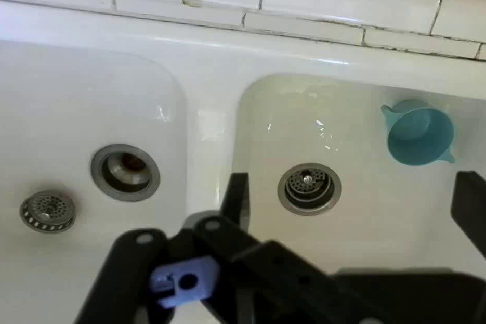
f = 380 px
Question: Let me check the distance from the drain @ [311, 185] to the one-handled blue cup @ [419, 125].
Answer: 0.206 m

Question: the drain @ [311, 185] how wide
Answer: 0.111 m

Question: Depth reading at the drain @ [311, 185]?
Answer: 0.668 m

